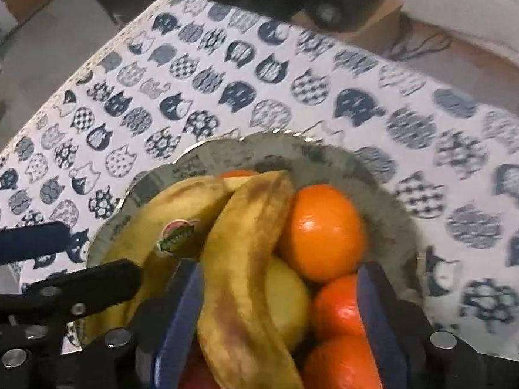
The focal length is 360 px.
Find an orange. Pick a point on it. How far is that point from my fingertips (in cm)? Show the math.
Where the fingertips would meet: at (281, 279), depth ≈ 12.9 cm
Orange: at (324, 233), depth ≈ 21.3 cm
Ahead = object depth − fingertip depth = 21.3 − 12.9 = 8.4 cm
Right of the fingertips ≈ 2.6 cm
Down from the fingertips ≈ -0.5 cm
Straight-line distance = √(ahead² + right² + down²) = √(8.4² + 2.6² + (-0.5)²) = 8.8 cm
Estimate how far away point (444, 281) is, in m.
0.221
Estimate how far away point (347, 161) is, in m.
0.250
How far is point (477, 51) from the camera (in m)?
0.759
